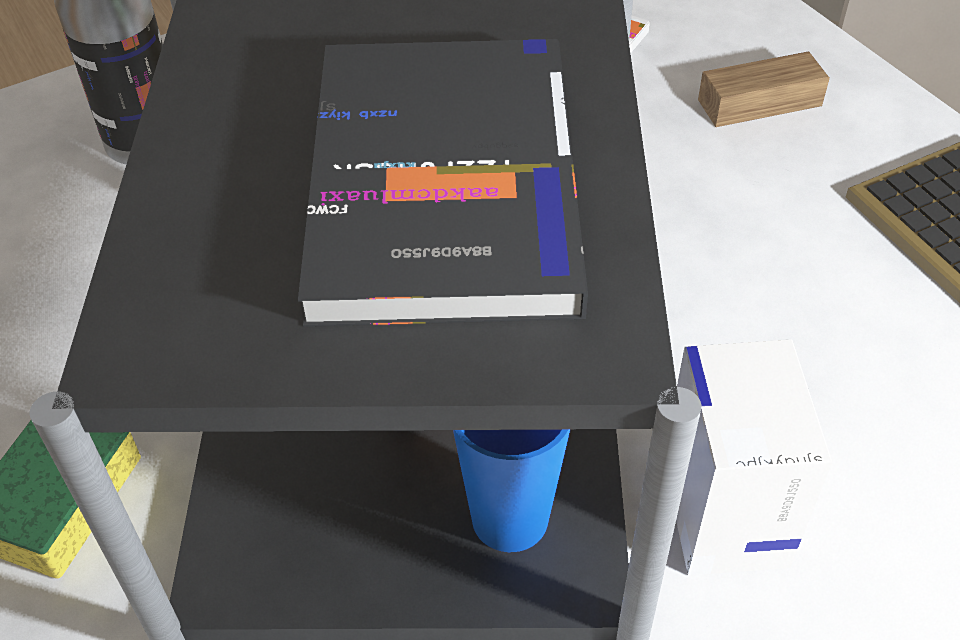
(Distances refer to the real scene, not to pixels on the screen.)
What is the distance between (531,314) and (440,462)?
229 millimetres

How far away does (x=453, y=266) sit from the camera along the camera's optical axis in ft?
1.680

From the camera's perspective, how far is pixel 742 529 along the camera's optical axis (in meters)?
0.646

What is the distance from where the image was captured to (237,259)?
21.35 inches

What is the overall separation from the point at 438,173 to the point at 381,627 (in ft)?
0.872

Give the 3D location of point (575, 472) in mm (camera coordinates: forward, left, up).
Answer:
(712, -60, -96)

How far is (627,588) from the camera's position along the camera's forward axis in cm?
60.2

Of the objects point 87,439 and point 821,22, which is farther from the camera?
point 821,22

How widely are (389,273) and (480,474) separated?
0.148m

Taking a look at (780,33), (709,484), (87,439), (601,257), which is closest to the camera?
(87,439)

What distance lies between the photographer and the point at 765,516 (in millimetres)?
637

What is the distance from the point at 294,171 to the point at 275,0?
155mm

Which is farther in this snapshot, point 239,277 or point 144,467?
point 144,467

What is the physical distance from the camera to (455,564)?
26.45 inches

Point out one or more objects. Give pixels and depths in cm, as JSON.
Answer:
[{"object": "book", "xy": [442, 187], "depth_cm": 54.6}]

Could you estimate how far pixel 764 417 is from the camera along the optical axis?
24.31 inches

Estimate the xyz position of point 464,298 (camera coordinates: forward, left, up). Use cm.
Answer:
(50.5, 0.7, 1.0)

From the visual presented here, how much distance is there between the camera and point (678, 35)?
1038mm
